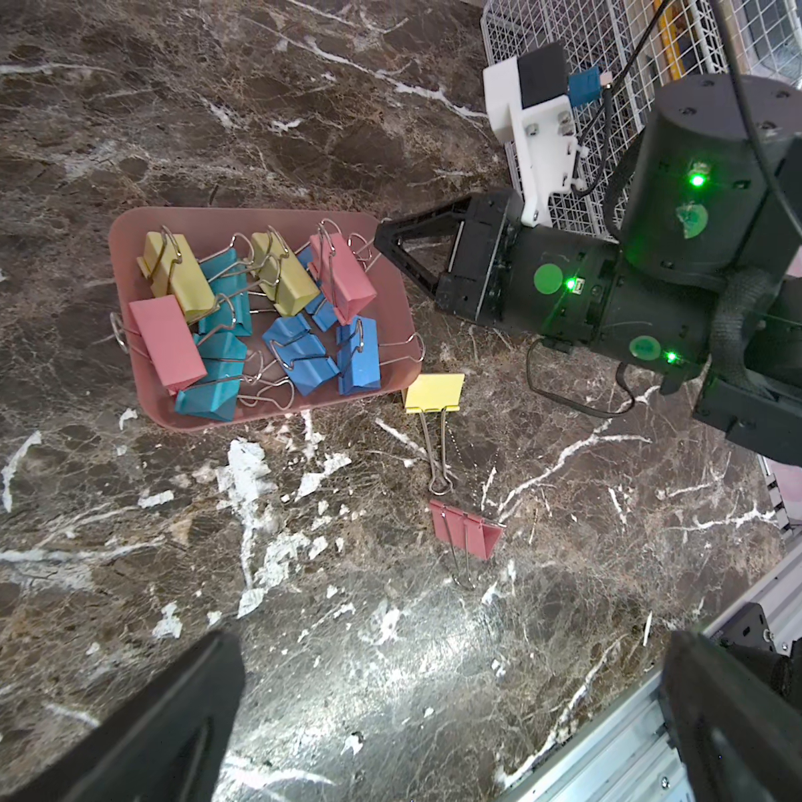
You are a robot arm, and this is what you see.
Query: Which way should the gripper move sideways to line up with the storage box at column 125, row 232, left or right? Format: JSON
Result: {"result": "left"}
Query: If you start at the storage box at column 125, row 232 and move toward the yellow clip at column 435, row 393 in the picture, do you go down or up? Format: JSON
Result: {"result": "down"}
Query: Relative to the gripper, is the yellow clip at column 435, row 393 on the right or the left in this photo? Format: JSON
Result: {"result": "left"}
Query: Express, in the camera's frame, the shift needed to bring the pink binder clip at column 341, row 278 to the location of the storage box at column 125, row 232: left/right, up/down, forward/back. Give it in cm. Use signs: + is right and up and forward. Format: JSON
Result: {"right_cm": -12.3, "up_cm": 1.6, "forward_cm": -4.2}
